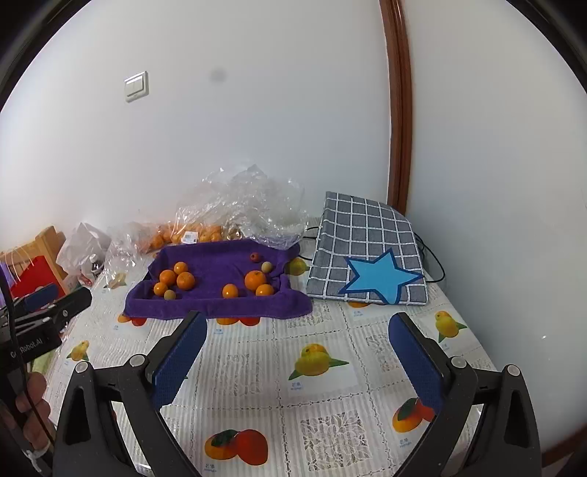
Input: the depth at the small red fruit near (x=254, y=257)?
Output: 51.4 centimetres
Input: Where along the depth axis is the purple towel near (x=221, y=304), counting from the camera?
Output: 37.8 centimetres
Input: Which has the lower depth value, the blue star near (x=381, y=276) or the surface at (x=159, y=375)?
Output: The surface at (x=159, y=375)
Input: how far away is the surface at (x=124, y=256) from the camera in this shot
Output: 50.0 centimetres
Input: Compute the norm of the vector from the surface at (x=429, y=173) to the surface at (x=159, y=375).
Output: 67.4 centimetres
